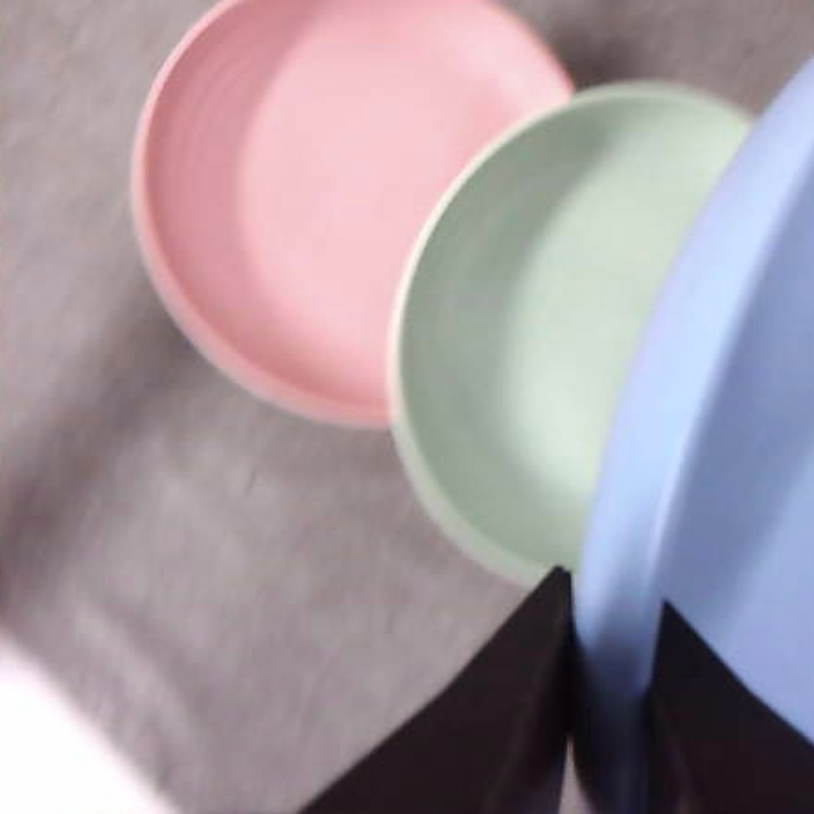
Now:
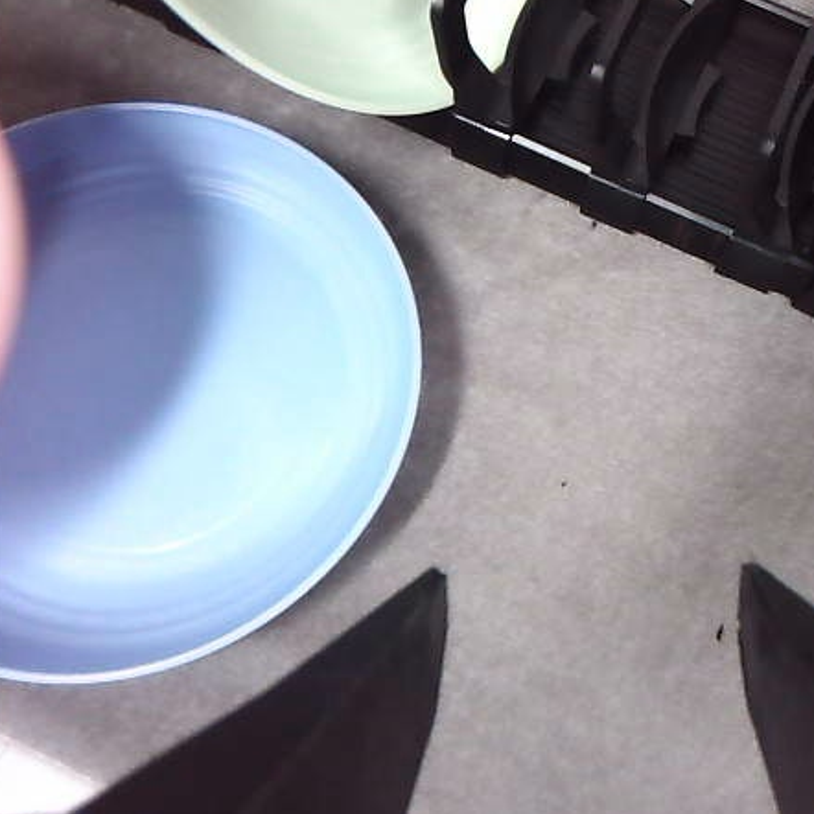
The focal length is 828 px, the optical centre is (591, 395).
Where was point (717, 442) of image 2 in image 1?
out of view
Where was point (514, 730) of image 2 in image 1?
out of view
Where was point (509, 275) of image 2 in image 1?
hidden
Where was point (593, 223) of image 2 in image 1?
out of view
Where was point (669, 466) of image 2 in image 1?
out of view
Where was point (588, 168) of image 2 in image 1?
out of view
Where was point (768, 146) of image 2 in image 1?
out of view
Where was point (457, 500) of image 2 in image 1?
out of view
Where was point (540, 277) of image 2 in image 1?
hidden
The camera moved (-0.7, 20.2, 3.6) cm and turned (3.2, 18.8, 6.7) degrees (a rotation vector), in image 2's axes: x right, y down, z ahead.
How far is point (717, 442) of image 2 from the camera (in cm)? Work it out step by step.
In image 1: out of view, so can't triangulate
Estimated depth ≈ 31.3 cm
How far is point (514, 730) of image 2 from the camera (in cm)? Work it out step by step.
In image 1: out of view, so can't triangulate
Estimated depth ≈ 28.0 cm
